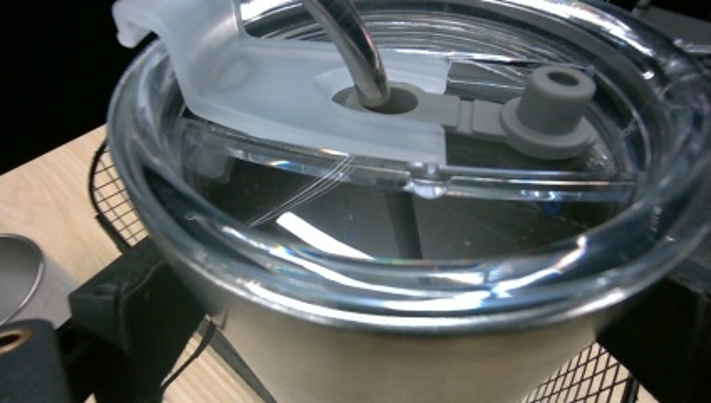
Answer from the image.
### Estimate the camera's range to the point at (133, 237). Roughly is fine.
The depth is 15 inches.

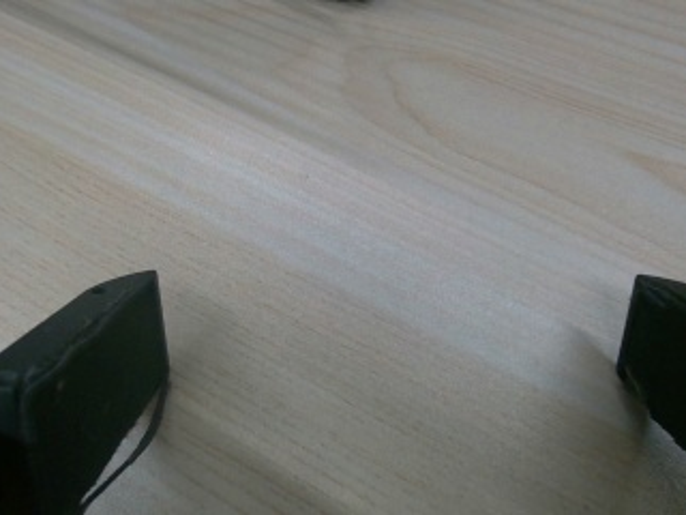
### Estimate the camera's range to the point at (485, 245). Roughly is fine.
The depth is 5 inches.

